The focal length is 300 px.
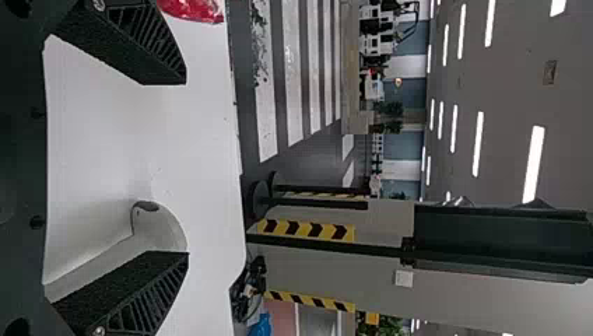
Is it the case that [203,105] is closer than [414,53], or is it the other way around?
[203,105]

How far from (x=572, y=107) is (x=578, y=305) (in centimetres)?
186.1

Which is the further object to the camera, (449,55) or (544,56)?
(449,55)

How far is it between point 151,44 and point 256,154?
230.6 cm

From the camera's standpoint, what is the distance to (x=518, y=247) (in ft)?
4.416

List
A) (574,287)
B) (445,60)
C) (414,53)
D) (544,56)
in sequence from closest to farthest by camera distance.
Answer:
(574,287) → (544,56) → (445,60) → (414,53)

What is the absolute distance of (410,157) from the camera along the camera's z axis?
13385 mm

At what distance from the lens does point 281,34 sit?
113.76 inches

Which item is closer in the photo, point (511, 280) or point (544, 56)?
point (511, 280)

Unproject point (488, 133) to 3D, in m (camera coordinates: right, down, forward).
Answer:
(3.257, -0.573, 5.243)

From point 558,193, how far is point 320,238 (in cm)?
253.0

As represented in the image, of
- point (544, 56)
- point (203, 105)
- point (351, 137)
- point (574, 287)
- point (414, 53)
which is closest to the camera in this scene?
point (203, 105)

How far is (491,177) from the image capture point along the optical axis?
196.64 inches

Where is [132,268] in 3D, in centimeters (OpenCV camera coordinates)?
(-10.4, 6.2, 18.5)

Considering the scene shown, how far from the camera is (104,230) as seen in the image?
327 millimetres

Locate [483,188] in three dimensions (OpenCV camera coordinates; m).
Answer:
(3.257, 0.387, 5.406)

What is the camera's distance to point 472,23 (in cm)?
652.0

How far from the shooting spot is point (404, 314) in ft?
7.542

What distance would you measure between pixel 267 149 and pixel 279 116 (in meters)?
0.401

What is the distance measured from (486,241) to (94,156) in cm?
154.9

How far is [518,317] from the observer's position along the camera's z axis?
209.4 centimetres

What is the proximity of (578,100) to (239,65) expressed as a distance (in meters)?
3.040

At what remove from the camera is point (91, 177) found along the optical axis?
12.25 inches
